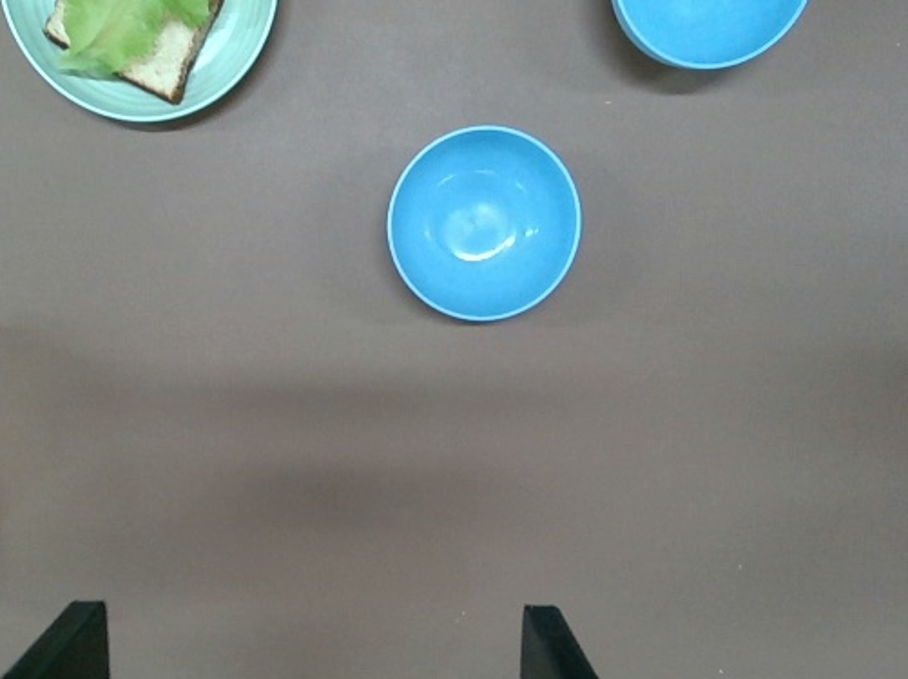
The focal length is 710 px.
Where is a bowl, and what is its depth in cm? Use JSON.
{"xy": [484, 225], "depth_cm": 52.6}
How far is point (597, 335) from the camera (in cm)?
55.0
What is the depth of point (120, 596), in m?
0.598
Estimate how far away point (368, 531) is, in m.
0.583
